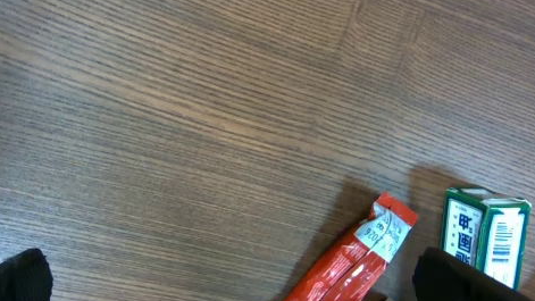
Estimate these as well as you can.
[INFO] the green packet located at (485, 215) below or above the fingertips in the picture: above
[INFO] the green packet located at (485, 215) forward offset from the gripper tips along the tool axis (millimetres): 79
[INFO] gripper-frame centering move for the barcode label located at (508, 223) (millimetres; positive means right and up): +140, -48
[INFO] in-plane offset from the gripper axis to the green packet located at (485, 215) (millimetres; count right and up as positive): +128, -45
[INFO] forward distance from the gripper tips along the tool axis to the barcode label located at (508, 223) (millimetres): 78
